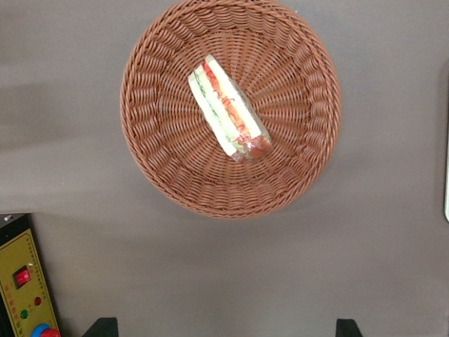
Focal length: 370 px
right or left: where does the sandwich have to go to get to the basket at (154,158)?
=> left
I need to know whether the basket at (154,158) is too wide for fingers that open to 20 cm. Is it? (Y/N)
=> Y
